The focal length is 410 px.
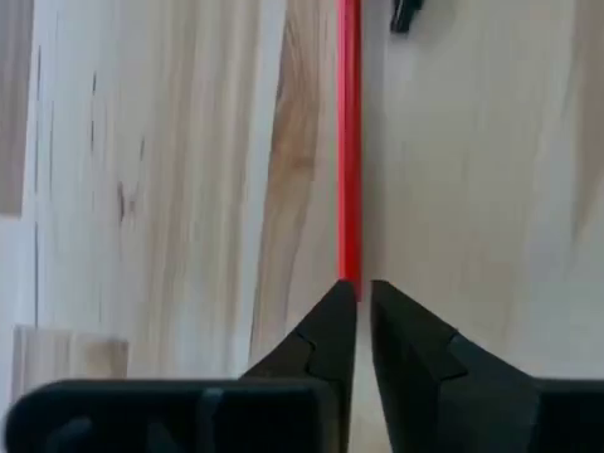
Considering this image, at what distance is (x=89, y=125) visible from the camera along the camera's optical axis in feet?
0.501

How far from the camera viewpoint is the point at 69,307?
6.18 inches

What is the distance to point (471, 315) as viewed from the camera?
141 mm

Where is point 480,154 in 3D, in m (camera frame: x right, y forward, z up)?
(0.062, 0.138, 0.025)

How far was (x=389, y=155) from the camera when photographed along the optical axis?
5.59 inches

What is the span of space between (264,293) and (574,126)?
0.407 ft

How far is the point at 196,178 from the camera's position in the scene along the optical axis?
15.0cm

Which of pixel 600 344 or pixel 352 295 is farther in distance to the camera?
pixel 600 344

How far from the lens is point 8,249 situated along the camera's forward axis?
15.8cm

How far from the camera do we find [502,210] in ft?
0.454

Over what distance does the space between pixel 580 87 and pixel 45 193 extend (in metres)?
0.195

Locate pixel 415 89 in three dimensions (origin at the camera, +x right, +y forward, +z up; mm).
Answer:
(40, 140, 48)

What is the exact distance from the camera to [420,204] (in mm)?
142

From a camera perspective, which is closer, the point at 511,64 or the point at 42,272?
the point at 511,64

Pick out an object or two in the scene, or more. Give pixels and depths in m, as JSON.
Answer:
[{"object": "long thin red pencil", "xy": [349, 139], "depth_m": 0.140}]

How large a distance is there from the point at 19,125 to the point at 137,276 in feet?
0.229

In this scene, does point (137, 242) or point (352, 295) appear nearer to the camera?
point (352, 295)
